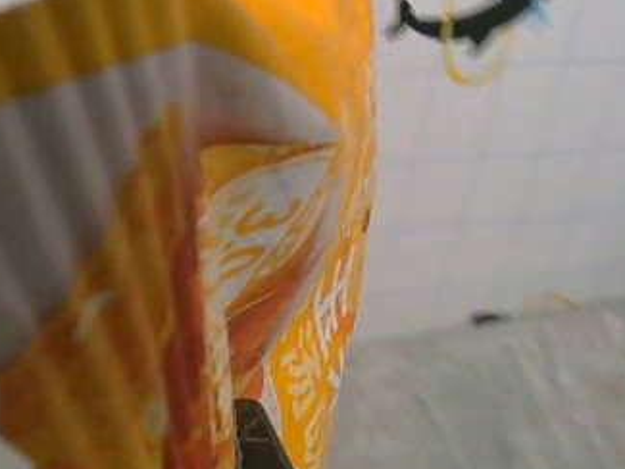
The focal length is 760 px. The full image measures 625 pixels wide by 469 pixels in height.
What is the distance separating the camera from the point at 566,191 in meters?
0.83

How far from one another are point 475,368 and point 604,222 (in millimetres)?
237

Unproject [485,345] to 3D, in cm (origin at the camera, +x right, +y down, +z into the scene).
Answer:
(17.4, 11.2, 81.1)

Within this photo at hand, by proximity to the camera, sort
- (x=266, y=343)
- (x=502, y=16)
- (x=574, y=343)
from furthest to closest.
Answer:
(x=574, y=343)
(x=502, y=16)
(x=266, y=343)

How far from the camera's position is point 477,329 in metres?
0.83

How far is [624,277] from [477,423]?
335 mm

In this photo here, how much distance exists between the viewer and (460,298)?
2.786 feet

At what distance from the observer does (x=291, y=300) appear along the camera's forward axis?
114mm

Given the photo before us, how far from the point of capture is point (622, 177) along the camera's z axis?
33.42 inches

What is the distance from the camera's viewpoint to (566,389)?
30.32 inches

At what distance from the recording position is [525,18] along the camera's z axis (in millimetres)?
690

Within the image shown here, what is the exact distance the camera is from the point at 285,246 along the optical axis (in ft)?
0.34

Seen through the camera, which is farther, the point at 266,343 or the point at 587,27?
the point at 587,27

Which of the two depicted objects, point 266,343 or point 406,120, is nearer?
point 266,343

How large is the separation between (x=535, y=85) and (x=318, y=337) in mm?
658

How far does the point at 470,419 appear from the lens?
717mm

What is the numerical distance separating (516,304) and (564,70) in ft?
0.91

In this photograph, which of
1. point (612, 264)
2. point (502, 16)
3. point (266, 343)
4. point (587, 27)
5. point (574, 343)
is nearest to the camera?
point (266, 343)

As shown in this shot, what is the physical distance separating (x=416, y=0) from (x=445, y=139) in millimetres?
143

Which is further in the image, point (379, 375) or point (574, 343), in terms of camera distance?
point (574, 343)

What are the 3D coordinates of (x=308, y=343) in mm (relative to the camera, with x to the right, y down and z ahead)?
(-1, 18, 128)

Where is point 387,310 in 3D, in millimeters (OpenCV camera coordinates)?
(76, 78, 813)

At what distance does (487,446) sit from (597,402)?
0.14 metres
